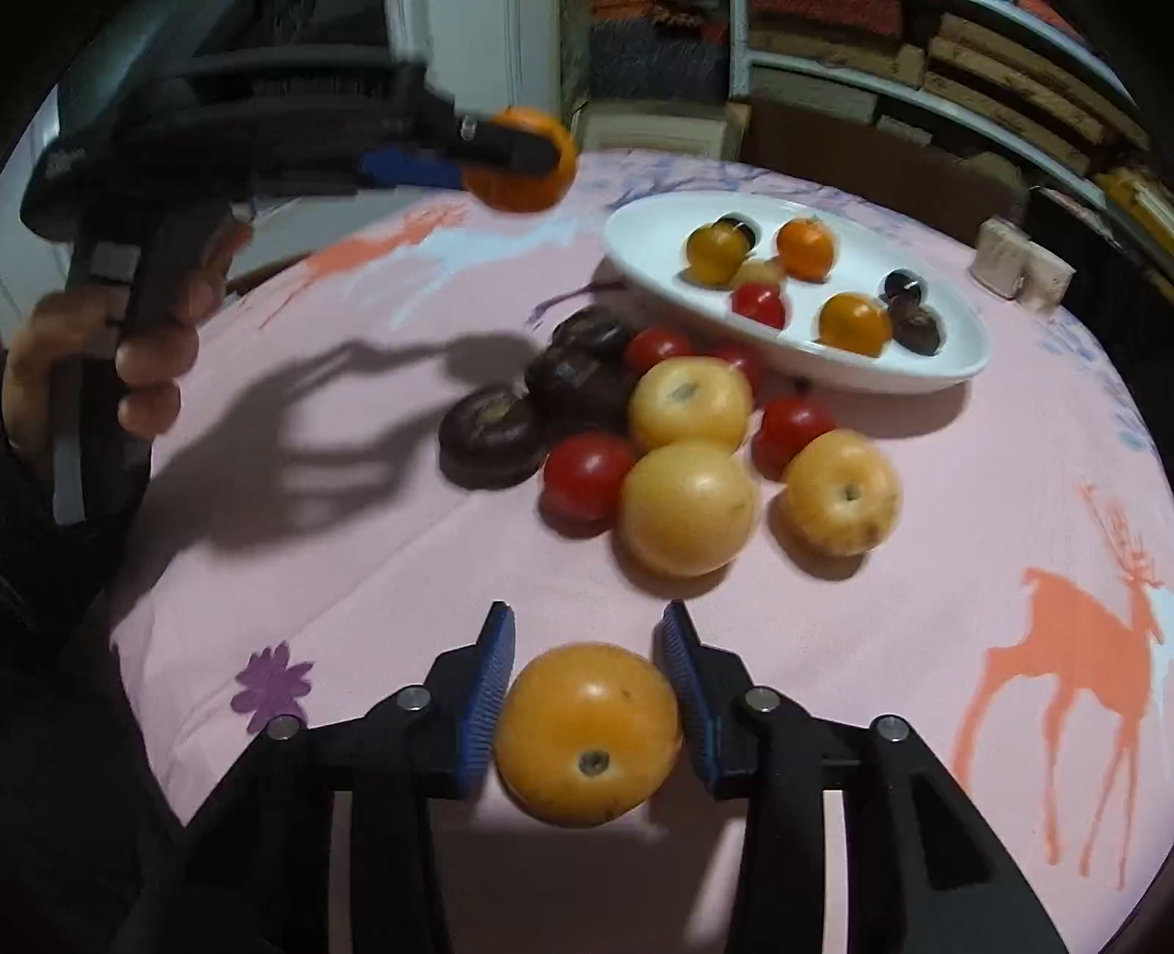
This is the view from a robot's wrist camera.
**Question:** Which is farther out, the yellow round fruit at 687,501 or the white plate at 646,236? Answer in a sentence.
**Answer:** Of the yellow round fruit at 687,501 and the white plate at 646,236, the one farther from the camera is the white plate.

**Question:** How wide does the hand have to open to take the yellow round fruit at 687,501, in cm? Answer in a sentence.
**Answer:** To grasp the yellow round fruit at 687,501, the gripper must open about 3.9 centimetres.

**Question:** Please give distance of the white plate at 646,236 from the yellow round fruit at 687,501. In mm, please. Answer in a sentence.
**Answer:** Between the white plate at 646,236 and the yellow round fruit at 687,501, the distance is 237 millimetres.

